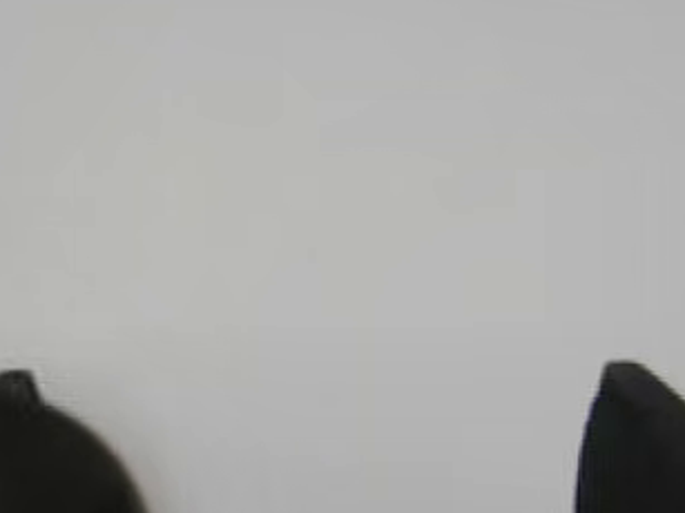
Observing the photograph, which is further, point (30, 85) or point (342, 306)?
point (30, 85)

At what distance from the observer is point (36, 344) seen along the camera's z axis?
0.172m

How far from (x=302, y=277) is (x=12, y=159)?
0.061m

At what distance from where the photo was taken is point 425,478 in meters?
0.157

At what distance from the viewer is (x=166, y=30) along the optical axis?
233 mm

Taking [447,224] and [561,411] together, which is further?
[447,224]

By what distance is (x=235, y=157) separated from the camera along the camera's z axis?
205mm

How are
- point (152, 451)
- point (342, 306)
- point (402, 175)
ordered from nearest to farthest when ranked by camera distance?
point (152, 451) → point (342, 306) → point (402, 175)

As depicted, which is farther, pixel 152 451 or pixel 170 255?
pixel 170 255

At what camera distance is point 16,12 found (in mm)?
235

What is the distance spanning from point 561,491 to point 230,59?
0.116 metres

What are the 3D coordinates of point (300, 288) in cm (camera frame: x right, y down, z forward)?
(-0.7, 0.5, 18.2)

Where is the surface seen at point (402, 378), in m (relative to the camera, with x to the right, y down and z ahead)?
(0.009, 0.019, 0.169)

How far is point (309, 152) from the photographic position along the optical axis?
0.677 ft

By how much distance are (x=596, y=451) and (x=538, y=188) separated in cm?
9.2

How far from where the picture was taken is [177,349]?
0.172 metres

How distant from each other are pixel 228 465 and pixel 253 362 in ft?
0.063

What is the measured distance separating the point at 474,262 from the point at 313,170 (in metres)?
0.036

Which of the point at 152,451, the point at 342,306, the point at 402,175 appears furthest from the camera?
the point at 402,175

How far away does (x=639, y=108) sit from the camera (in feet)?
0.720

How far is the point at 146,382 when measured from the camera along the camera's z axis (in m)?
0.167

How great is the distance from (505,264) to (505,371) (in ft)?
0.077

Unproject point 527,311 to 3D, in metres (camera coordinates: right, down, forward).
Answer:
(0.030, 0.009, 0.180)
